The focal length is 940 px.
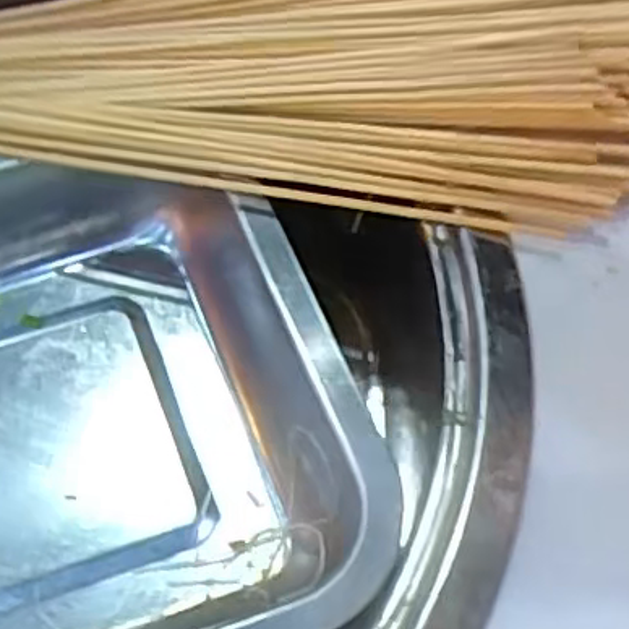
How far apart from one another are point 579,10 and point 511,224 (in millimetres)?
68

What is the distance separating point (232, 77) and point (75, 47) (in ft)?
0.217

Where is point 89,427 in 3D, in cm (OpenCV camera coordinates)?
(-7.6, 3.8, 31.2)

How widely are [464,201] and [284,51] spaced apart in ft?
0.263

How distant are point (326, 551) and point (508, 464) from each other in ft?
0.205

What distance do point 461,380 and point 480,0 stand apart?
4.93 inches

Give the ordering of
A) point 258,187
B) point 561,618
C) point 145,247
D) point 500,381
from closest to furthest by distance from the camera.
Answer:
point 561,618 < point 500,381 < point 258,187 < point 145,247

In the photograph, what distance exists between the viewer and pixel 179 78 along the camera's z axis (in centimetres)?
32.6

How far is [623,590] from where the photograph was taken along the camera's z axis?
0.817 ft

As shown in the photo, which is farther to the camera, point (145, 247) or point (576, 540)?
point (145, 247)

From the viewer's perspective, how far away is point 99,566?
28.9 centimetres

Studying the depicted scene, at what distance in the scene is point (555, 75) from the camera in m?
0.299

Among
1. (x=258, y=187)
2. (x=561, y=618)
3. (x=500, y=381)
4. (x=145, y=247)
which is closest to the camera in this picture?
(x=561, y=618)

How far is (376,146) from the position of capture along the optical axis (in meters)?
0.310

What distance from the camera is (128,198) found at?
0.333 metres

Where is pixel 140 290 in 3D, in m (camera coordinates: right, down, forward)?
(-0.065, -0.009, 0.342)

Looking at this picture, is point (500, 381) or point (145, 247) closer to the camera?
point (500, 381)

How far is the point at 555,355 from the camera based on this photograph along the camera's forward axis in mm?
287

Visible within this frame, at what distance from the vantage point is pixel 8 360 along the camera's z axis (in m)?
0.323

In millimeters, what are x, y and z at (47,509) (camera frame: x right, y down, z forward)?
(-87, 64, 296)

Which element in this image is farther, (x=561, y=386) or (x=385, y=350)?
(x=385, y=350)

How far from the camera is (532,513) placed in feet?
0.847

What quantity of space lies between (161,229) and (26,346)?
2.52 inches
